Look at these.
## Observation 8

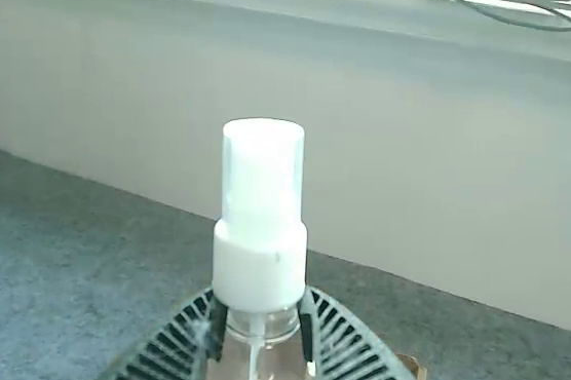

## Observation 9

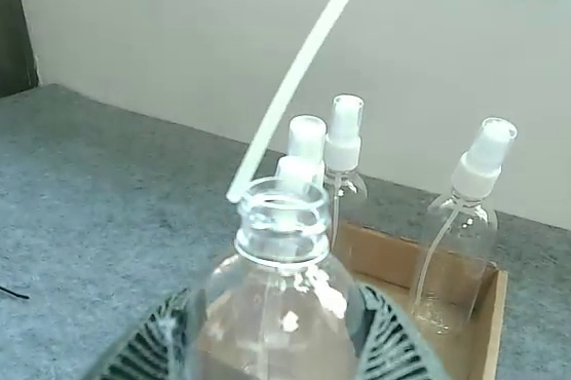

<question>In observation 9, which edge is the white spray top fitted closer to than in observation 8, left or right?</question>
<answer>right</answer>
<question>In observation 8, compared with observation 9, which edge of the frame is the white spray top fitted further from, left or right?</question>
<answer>right</answer>
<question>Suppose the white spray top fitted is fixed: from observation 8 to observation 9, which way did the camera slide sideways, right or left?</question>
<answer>left</answer>
